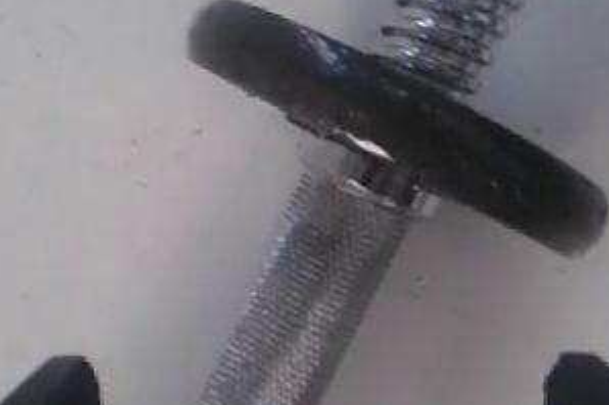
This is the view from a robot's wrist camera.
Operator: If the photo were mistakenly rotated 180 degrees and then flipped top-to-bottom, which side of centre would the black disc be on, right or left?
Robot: Left
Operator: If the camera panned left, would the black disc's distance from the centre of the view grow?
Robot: Yes
